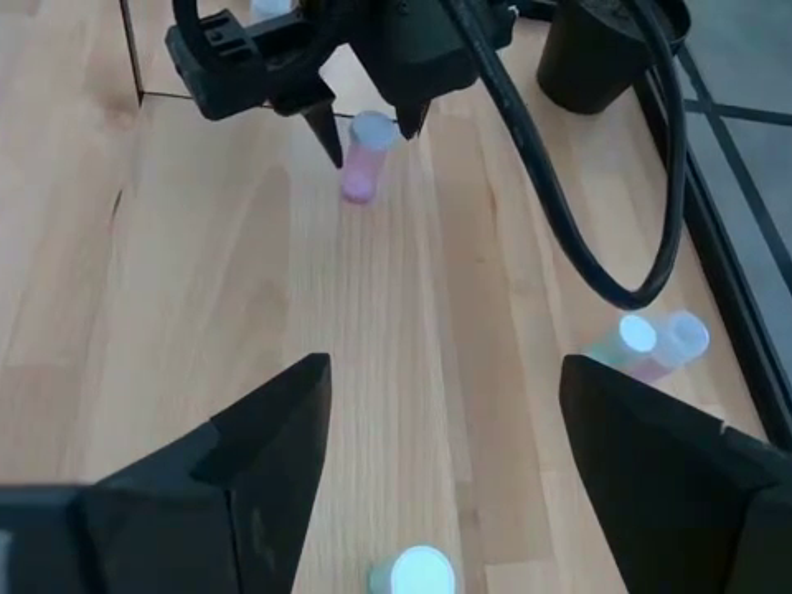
To get the tool pointing straight at the round whitish cap at pixel (x=373, y=131), which way do I go and by how much? (Unit: m)
Adjust 0.024 m left and 0.035 m up.
Forward distance along the gripper's axis, fingertips to the round whitish cap at pixel (x=373, y=131)? (Unit: m)
The round whitish cap at pixel (x=373, y=131): 0.236 m.
